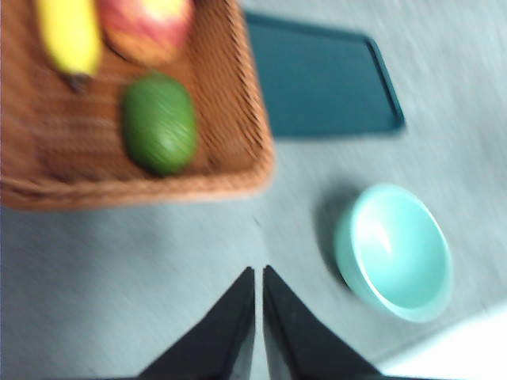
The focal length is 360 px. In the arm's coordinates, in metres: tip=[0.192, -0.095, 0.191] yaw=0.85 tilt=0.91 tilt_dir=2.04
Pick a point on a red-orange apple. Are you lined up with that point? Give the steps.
Red-orange apple: pixel (148, 27)
Going straight down, the gripper lands at: (158, 328)
Offset right in the image ~ -0.048 m
Offset up in the image ~ 0.206 m
Image right, in the arm's axes = (cos(yaw), sin(yaw)) = (cos(0.85), sin(0.85)) = (0.660, 0.751)
Image up, in the arm's axes = (-sin(yaw), cos(yaw)) = (-0.751, 0.660)
Move = offset right * image right + offset up * image up = -0.048 * (0.660, 0.751) + 0.206 * (-0.751, 0.660) = (-0.186, 0.100) m
Target = tip + move = (0.192, -0.095) + (-0.186, 0.100) = (0.006, 0.005) m
Distance to move = sqrt((-0.186)**2 + 0.100**2) = 0.211 m
Lined up (within 0.02 m)? 0.211 >= 0.02, so no
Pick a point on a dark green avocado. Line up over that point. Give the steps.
Dark green avocado: pixel (159, 122)
Going straight down, the gripper lands at: (158, 328)
Offset right in the image ~ -0.028 m
Offset up in the image ~ 0.129 m
Image right, in the arm's axes = (cos(yaw), sin(yaw)) = (cos(0.85), sin(0.85)) = (0.660, 0.751)
Image up, in the arm's axes = (-sin(yaw), cos(yaw)) = (-0.751, 0.660)
Move = offset right * image right + offset up * image up = -0.028 * (0.660, 0.751) + 0.129 * (-0.751, 0.660) = (-0.115, 0.064) m
Target = tip + move = (0.192, -0.095) + (-0.115, 0.064) = (0.077, -0.031) m
Distance to move = sqrt((-0.115)**2 + 0.064**2) = 0.132 m
Lined up already (within 0.02 m)? 0.132 >= 0.02, so no
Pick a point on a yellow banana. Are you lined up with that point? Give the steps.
Yellow banana: pixel (70, 36)
Going straight down, the gripper lands at: (158, 328)
Offset right in the image ~ -0.097 m
Offset up in the image ~ 0.185 m
Image right, in the arm's axes = (cos(yaw), sin(yaw)) = (cos(0.85), sin(0.85)) = (0.660, 0.751)
Image up, in the arm's axes = (-sin(yaw), cos(yaw)) = (-0.751, 0.660)
Move = offset right * image right + offset up * image up = -0.097 * (0.660, 0.751) + 0.185 * (-0.751, 0.660) = (-0.203, 0.049) m
Target = tip + move = (0.192, -0.095) + (-0.203, 0.049) = (-0.011, -0.046) m
Distance to move = sqrt((-0.203)**2 + 0.049**2) = 0.209 m
Lined up (within 0.02 m)? 0.209 >= 0.02, so no
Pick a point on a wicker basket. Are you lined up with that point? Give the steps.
Wicker basket: pixel (238, 151)
Going straight down, the gripper lands at: (158, 328)
Offset right in the image ~ 0.040 m
Offset up in the image ~ 0.136 m
Image right, in the arm's axes = (cos(yaw), sin(yaw)) = (cos(0.85), sin(0.85)) = (0.660, 0.751)
Image up, in the arm's axes = (-sin(yaw), cos(yaw)) = (-0.751, 0.660)
Move = offset right * image right + offset up * image up = 0.040 * (0.660, 0.751) + 0.136 * (-0.751, 0.660) = (-0.076, 0.120) m
Target = tip + move = (0.192, -0.095) + (-0.076, 0.120) = (0.116, 0.025) m
Distance to move = sqrt((-0.076)**2 + 0.120**2) = 0.142 m
Lined up (within 0.02 m)? 0.142 >= 0.02, so no
